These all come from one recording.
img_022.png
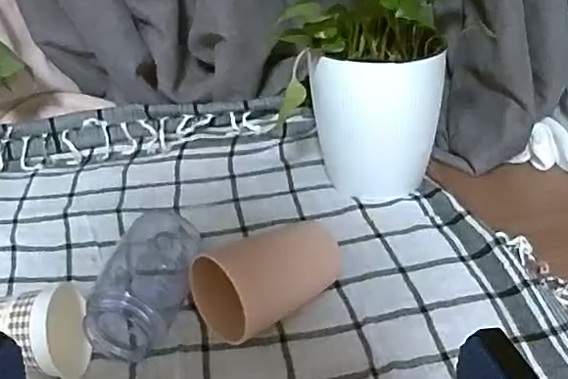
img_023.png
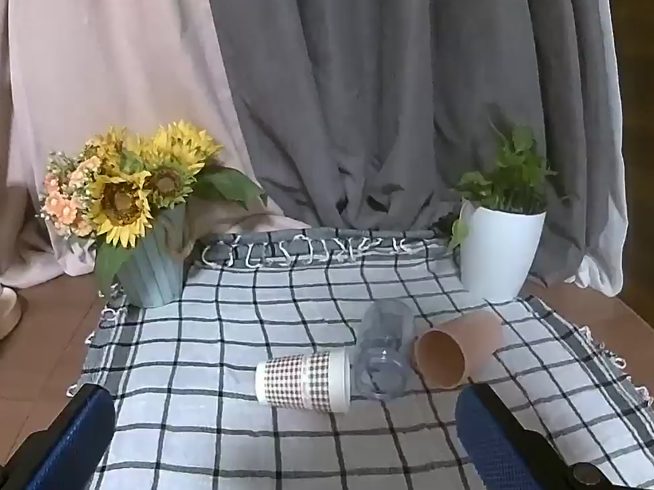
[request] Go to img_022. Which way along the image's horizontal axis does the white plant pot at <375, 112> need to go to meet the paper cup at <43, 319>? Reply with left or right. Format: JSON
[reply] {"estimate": "left"}
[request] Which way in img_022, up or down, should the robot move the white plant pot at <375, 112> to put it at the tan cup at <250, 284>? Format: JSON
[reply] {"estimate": "down"}
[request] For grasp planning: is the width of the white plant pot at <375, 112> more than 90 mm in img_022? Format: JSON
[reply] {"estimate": true}
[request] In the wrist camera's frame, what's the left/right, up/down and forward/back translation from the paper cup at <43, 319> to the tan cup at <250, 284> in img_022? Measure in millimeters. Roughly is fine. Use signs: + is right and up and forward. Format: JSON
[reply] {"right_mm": 146, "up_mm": 24, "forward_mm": 26}
